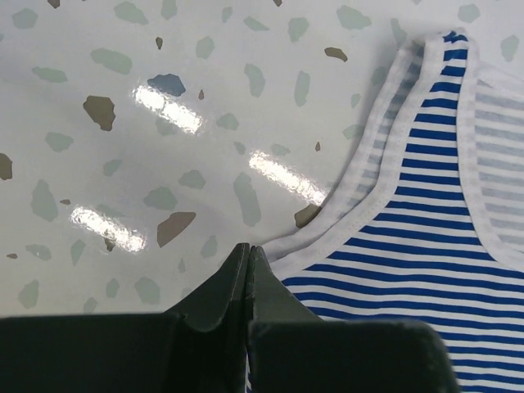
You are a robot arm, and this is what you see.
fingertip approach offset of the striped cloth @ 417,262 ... 2.4 centimetres.
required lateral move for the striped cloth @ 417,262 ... Right.
